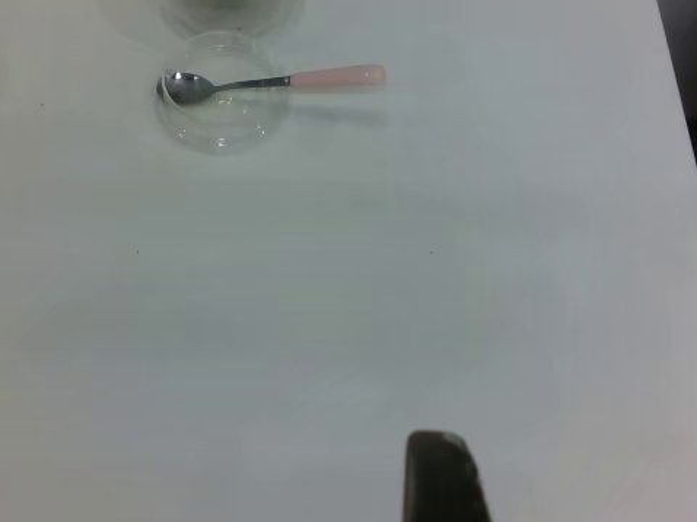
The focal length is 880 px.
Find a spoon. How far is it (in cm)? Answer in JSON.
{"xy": [188, 89], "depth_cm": 59.2}
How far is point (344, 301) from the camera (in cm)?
51.8
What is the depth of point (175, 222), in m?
0.546
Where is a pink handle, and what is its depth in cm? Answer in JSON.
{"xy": [352, 76], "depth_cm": 59.6}
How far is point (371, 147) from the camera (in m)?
0.571
